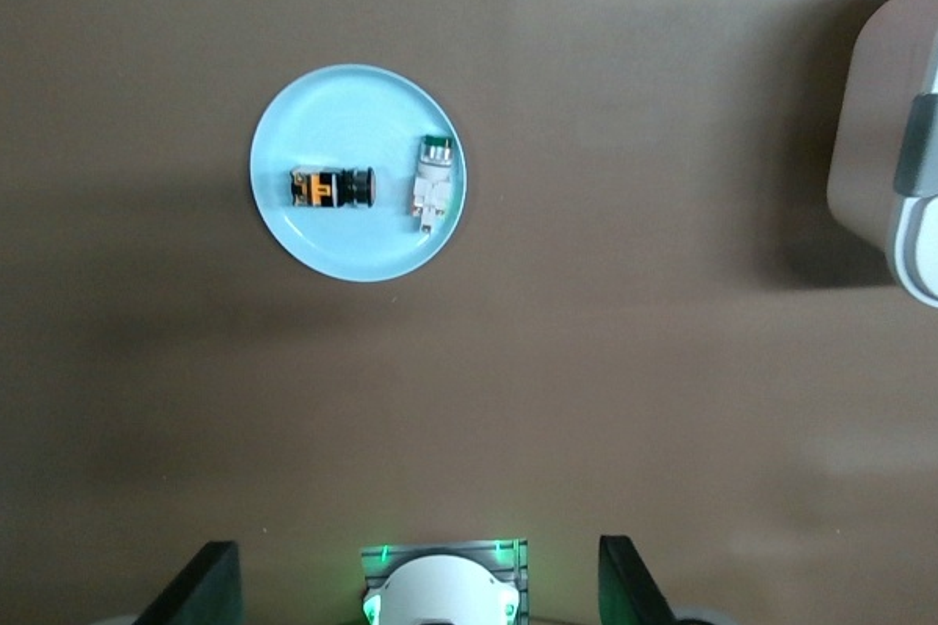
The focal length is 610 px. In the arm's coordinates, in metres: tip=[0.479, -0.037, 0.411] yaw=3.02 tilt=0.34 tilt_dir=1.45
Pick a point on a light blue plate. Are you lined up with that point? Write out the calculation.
Light blue plate: pixel (356, 245)
Going straight down, the gripper lands at: (447, 204)
Gap right in the picture ~ -0.087 m
Gap up in the picture ~ -0.042 m
Picture right, in the arm's axes = (cos(yaw), sin(yaw)) = (cos(3.02), sin(3.02)) = (-0.993, 0.121)
Picture up, in the arm's axes = (-sin(yaw), cos(yaw)) = (-0.121, -0.993)
Move = gap right * picture right + gap up * picture up = -0.087 * (-0.993, 0.121) + (-0.042) * (-0.121, -0.993) = (0.091, 0.031) m
New position = tip + move = (0.479, -0.037) + (0.091, 0.031) = (0.570, -0.006) m
Length of the move = sqrt(0.091**2 + 0.031**2) = 0.096 m
Lined up (within 0.02 m)? 0.096 >= 0.02, so no
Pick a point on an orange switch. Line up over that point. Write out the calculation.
Orange switch: pixel (329, 188)
Going straight down, the gripper lands at: (447, 204)
Gap right in the picture ~ -0.098 m
Gap up in the picture ~ 0.017 m
Picture right, in the arm's axes = (cos(yaw), sin(yaw)) = (cos(3.02), sin(3.02)) = (-0.993, 0.121)
Picture up, in the arm's axes = (-sin(yaw), cos(yaw)) = (-0.121, -0.993)
Move = gap right * picture right + gap up * picture up = -0.098 * (-0.993, 0.121) + 0.017 * (-0.121, -0.993) = (0.095, -0.029) m
New position = tip + move = (0.479, -0.037) + (0.095, -0.029) = (0.574, -0.066) m
Length of the move = sqrt(0.095**2 + (-0.029)**2) = 0.099 m
Lined up before the move (within 0.02 m)? 0.099 >= 0.02, so no
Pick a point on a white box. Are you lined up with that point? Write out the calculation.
White box: pixel (915, 127)
Going straight down, the gripper lands at: (447, 204)
Gap right in the picture ~ 0.304 m
Gap up in the picture ~ 0.071 m
Picture right, in the arm's axes = (cos(yaw), sin(yaw)) = (cos(3.02), sin(3.02)) = (-0.993, 0.121)
Picture up, in the arm's axes = (-sin(yaw), cos(yaw)) = (-0.121, -0.993)
Move = gap right * picture right + gap up * picture up = 0.304 * (-0.993, 0.121) + 0.071 * (-0.121, -0.993) = (-0.310, -0.034) m
New position = tip + move = (0.479, -0.037) + (-0.310, -0.034) = (0.169, -0.071) m
Length of the move = sqrt((-0.310)**2 + (-0.034)**2) = 0.312 m
Lined up (within 0.02 m)? 0.312 >= 0.02, so no
